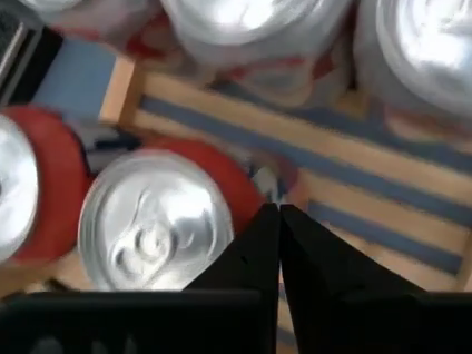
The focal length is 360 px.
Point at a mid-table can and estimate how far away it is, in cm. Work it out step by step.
Location: (21, 157)
Opposite edges: (11, 259), (46, 111)
Span in the image = √((46 − 11)² + (259 − 111)²) = 152 px
Actual span ≈ 5.8 cm
Depth = focal length × actual span / span in the image = 360 × 5.8 / 152 = 13.7 cm
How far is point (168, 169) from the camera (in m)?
0.113
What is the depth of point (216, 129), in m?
0.247
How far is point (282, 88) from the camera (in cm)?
14.2
